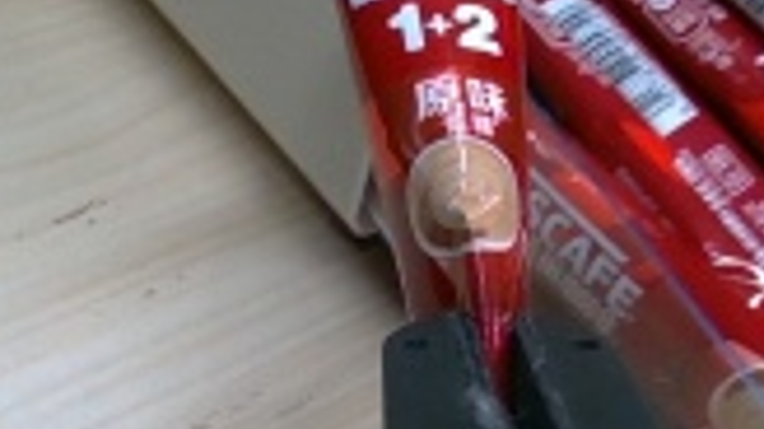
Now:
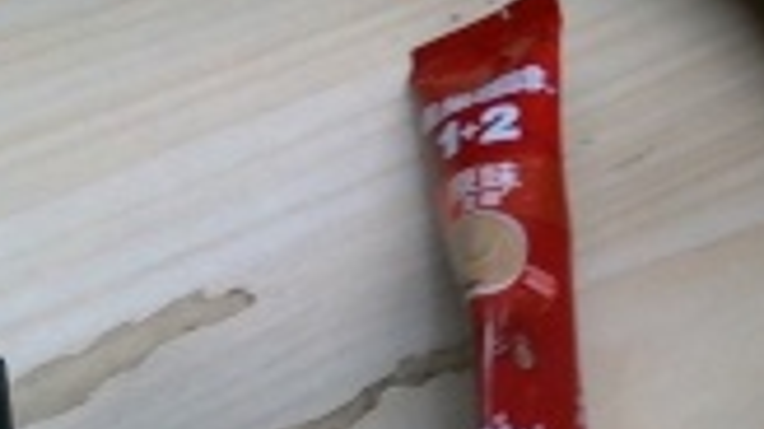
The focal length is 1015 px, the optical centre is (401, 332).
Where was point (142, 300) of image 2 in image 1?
out of view
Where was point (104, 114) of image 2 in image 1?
out of view
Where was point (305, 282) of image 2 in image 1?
out of view
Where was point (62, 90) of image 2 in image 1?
out of view
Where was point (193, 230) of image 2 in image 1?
out of view
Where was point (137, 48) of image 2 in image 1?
out of view
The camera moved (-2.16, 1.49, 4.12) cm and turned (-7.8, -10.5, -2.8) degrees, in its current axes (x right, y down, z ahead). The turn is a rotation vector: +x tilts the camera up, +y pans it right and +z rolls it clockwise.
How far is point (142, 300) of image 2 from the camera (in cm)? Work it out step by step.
Same point in image 1: out of view, so can't triangulate
Depth by eye ≈ 14.7 cm
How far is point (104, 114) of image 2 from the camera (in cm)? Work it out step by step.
Same point in image 1: out of view, so can't triangulate
Depth by eye ≈ 16.0 cm
